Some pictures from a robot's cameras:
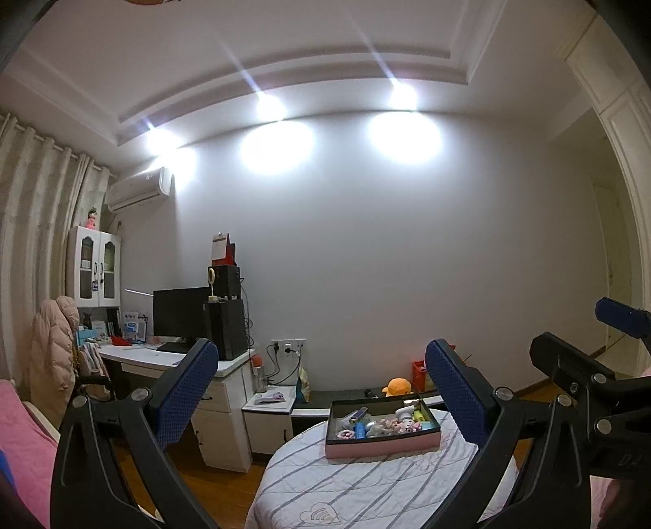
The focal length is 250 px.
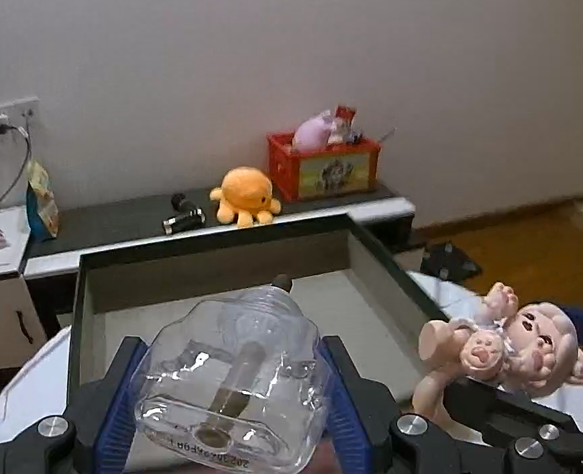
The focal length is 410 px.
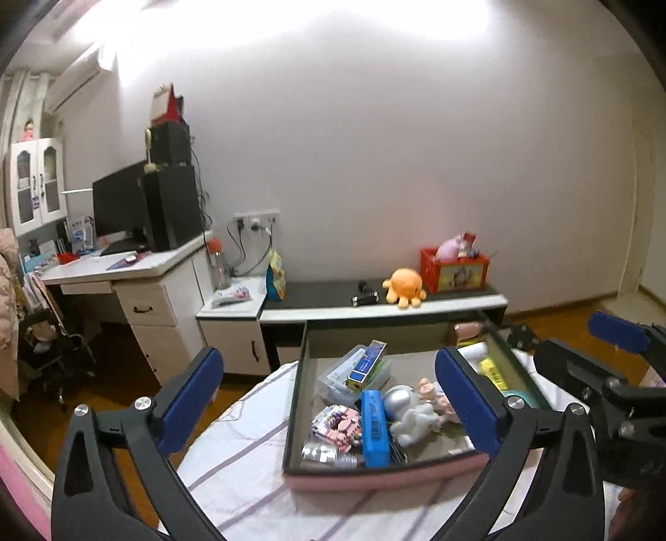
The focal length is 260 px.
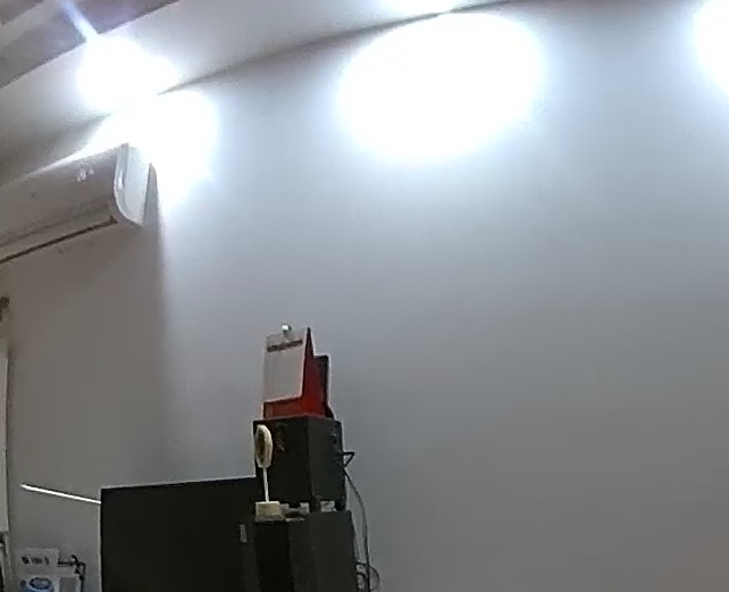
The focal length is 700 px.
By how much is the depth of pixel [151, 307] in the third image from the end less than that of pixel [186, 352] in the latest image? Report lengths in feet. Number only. 5.6
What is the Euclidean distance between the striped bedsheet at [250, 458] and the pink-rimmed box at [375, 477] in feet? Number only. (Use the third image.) 0.4
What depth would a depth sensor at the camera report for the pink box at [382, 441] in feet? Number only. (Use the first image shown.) 1.5
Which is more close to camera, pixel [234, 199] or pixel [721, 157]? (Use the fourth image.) pixel [721, 157]
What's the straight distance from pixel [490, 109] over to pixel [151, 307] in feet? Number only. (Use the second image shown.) 6.1
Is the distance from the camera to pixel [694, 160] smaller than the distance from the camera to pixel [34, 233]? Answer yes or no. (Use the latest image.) yes
